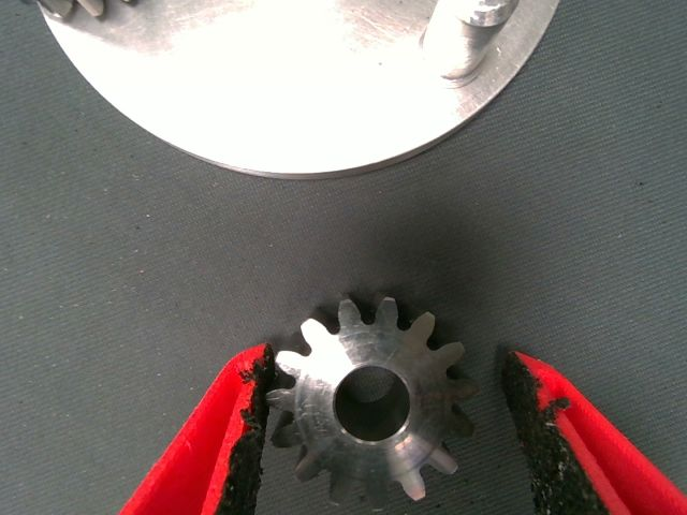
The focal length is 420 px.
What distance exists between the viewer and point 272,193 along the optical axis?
0.350 feet

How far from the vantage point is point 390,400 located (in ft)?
0.309

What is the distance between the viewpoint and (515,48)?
104 millimetres

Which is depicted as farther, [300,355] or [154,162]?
[154,162]

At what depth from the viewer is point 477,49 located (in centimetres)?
8.8

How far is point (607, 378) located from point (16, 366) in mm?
152

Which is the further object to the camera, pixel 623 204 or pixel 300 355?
pixel 623 204

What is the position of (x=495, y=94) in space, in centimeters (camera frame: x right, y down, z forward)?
(3.6, -4.2, 10.4)

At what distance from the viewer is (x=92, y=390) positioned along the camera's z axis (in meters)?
0.105

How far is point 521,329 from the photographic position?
108 mm

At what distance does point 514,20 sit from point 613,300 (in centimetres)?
7.6

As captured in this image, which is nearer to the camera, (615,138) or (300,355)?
(300,355)

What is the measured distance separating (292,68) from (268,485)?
4.10 inches

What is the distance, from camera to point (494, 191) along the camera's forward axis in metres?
0.109

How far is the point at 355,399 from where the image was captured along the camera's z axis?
0.097 m

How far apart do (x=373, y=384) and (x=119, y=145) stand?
8.8cm

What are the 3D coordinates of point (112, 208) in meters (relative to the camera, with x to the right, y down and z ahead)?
(-0.061, -0.014, 0.106)

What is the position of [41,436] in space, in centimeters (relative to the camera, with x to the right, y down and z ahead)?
(-7.8, 4.4, 10.4)

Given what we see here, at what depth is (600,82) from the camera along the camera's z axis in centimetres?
11.1

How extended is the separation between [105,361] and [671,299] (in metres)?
0.148

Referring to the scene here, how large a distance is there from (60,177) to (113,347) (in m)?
0.046
